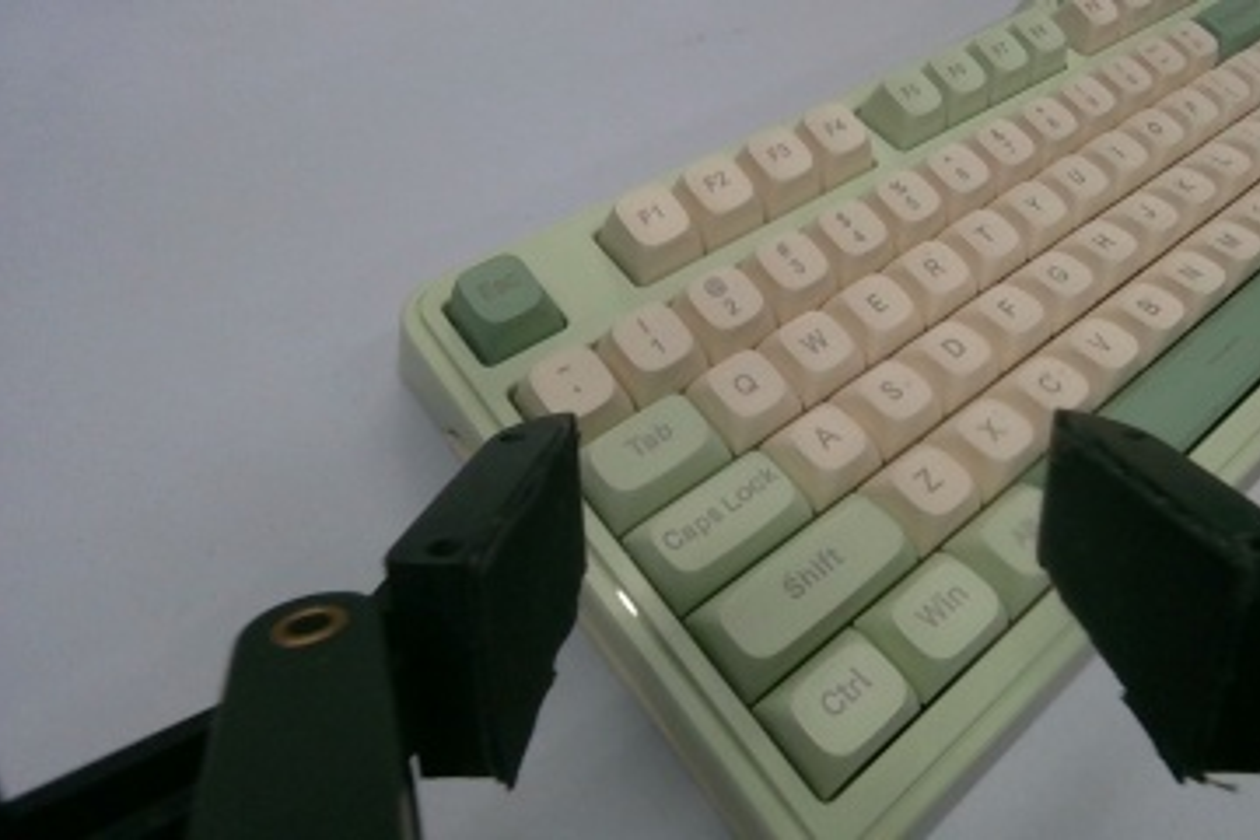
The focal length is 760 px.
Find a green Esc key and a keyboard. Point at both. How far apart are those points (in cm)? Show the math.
Green Esc key: pixel (505, 316), depth ≈ 15.2 cm
Keyboard: pixel (1125, 211), depth ≈ 19.4 cm
Offset across the image ≈ 14.9 cm
Depth offset = 19.4 − 15.2 = 4.2 cm
Total distance = √(offset across the image² + depth offset²) = √(14.9² + 4.2²) = 15.5 cm
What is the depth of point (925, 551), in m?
0.141
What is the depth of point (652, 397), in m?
0.153
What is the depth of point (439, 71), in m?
0.261
